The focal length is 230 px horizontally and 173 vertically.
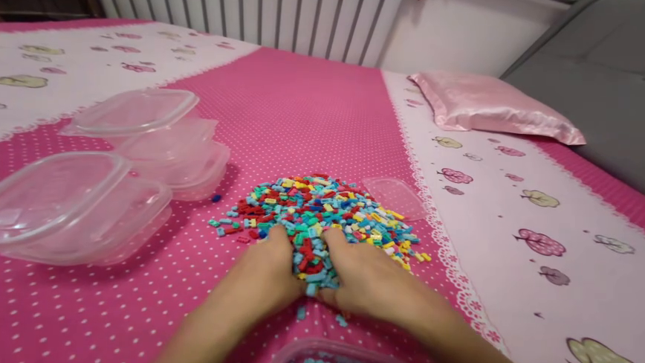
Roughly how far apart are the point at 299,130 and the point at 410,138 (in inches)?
12.48

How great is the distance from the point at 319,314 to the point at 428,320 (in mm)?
122

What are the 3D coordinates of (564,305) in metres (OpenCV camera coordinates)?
(0.318, 0.215, 0.282)

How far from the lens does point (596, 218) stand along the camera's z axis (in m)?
0.463

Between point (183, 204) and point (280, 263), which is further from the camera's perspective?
point (183, 204)

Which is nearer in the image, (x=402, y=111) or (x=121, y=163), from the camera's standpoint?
(x=121, y=163)

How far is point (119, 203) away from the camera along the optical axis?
261 millimetres

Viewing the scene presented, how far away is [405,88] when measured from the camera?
1131mm

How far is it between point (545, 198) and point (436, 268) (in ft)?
1.365

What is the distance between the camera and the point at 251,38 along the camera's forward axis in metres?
1.424

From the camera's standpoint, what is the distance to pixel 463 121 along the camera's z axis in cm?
78.3

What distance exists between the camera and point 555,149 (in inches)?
29.64

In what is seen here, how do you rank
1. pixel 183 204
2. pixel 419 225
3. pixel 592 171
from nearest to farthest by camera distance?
pixel 183 204
pixel 419 225
pixel 592 171

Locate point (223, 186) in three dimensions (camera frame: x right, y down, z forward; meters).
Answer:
(-0.151, 0.011, 0.367)

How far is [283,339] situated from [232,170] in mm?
312

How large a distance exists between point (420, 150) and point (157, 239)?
0.590 metres

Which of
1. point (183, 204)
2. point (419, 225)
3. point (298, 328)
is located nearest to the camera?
point (298, 328)

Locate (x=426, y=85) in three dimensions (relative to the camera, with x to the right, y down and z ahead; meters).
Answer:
(0.503, -0.609, 1.135)

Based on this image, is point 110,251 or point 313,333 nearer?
point 313,333

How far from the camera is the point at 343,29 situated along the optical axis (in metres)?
1.333

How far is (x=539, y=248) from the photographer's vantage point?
36.8cm

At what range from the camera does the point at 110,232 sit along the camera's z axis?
0.859 feet

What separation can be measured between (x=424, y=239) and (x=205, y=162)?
34.0 cm
